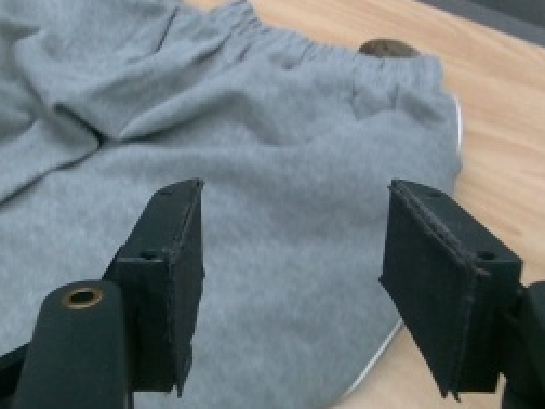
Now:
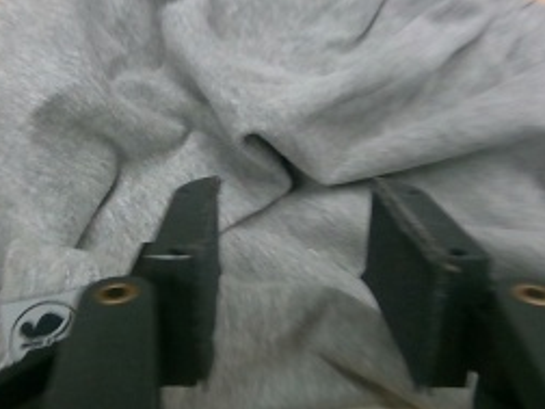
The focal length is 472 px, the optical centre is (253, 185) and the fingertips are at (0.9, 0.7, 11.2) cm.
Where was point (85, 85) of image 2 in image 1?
out of view
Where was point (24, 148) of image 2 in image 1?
out of view
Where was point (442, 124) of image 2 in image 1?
[185, 96]
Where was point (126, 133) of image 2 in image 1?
out of view
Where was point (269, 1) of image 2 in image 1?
[90, 36]
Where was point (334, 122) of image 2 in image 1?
[117, 99]
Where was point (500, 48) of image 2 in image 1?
[233, 54]
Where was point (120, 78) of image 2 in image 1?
out of view
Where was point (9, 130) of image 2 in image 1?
out of view
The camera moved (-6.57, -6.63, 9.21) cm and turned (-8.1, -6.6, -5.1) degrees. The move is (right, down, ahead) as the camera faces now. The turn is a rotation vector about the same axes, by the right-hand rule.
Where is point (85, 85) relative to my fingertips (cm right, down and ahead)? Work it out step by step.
Match in image 1: out of view, so can't triangulate
Depth by eye: about 15.4 cm
Right of the camera = (x - centre x) * depth / focal length = (85 - 253) * 15.4 / 472 = -5.5 cm
Down from the camera = (y - centre y) * depth / focal length = (85 - 185) * 15.4 / 472 = -3.3 cm
Offset = (right, down, depth) - fingertips = (-5.5, -3.3, 15.4) - (0.9, 0.7, 11.2) = (-6.4, -4.0, 4.2) cm
Would the fingertips close on that exact spot? no
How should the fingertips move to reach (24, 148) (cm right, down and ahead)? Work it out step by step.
Match in image 1: out of view, so can't triangulate
Depth by eye: about 14.9 cm
Right of the camera = (x - centre x) * depth / focal length = (24 - 253) * 14.9 / 472 = -7.2 cm
Down from the camera = (y - centre y) * depth / focal length = (148 - 185) * 14.9 / 472 = -1.2 cm
Offset = (right, down, depth) - fingertips = (-7.2, -1.2, 14.9) - (0.9, 0.7, 11.2) = (-8.1, -1.9, 3.7) cm
Would the fingertips close on that exact spot? no
